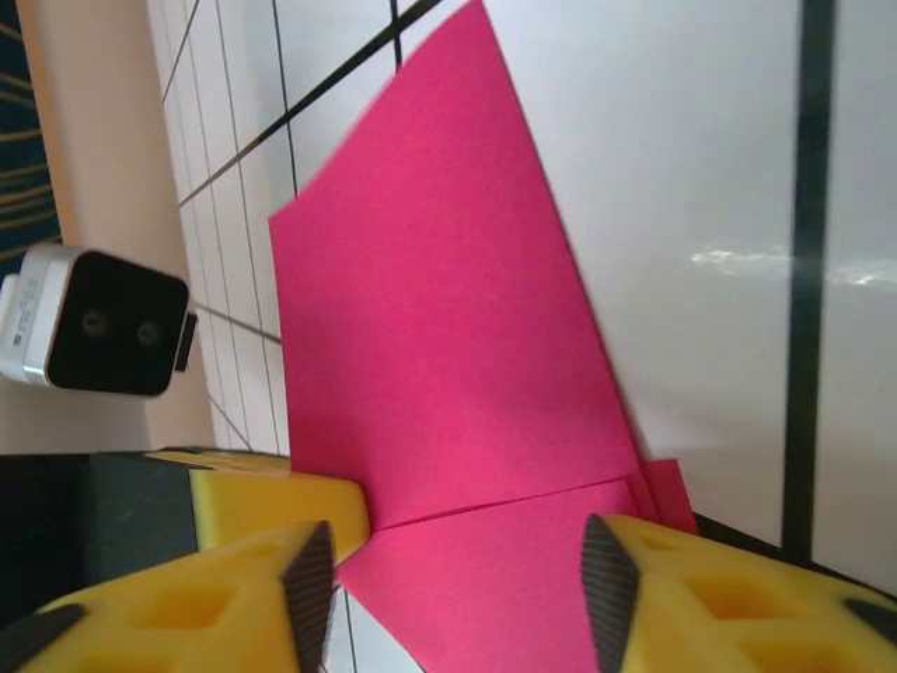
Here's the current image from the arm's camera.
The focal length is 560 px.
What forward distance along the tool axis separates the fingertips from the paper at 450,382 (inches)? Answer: Roughly 1.8 inches
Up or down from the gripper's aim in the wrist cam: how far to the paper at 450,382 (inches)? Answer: 0.2 inches up
